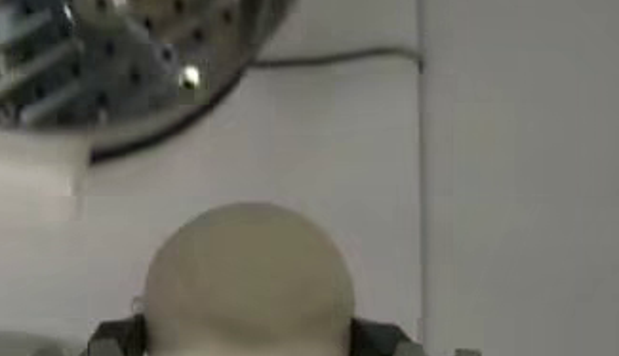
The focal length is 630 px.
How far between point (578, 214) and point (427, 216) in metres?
0.13

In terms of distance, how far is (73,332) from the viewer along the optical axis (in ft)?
1.50

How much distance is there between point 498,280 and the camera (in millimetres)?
512

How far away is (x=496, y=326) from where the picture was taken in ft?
1.65

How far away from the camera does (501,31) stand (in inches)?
21.79

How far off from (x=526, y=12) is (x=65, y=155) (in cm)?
40.5

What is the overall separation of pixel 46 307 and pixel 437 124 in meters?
0.38

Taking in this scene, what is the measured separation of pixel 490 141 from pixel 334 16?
186 mm

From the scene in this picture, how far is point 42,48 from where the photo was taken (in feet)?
1.15

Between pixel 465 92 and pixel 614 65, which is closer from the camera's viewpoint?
pixel 614 65

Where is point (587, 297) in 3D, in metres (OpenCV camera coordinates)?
(0.194, 0.085, 0.474)

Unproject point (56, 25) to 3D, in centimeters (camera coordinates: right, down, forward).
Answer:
(-15.1, -9.1, 35.4)

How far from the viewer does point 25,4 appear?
1.147 feet

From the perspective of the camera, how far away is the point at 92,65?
1.176ft

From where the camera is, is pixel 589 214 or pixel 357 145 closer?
pixel 589 214

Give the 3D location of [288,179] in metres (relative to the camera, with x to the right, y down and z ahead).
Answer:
(-0.021, 0.002, 0.549)

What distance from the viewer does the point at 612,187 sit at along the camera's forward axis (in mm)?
485

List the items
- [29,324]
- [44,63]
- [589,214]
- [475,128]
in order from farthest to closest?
[475,128] > [589,214] > [29,324] > [44,63]

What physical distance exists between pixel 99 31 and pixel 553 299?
14.62 inches

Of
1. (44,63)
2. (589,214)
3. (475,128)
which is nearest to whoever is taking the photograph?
(44,63)

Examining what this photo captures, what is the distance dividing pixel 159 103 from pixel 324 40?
0.850 ft

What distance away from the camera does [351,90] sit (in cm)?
59.0
